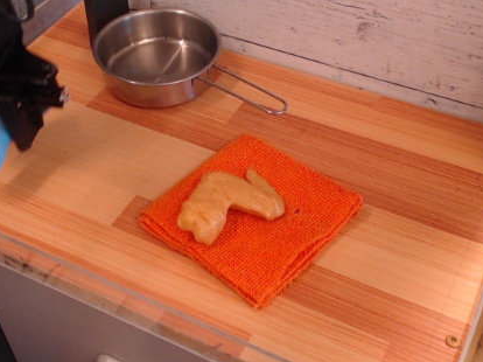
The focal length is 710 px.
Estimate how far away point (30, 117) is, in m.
0.467
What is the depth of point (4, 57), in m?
0.432
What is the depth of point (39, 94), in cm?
43.4
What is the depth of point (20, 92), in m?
0.435
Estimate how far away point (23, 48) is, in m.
0.436
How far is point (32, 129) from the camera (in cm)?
47.0
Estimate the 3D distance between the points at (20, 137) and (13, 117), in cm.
1.9
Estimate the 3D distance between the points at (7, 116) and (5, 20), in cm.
5.8
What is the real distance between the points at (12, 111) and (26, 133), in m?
0.021
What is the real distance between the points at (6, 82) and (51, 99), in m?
0.029
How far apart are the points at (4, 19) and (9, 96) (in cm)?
4.6
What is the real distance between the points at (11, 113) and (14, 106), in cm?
0.8
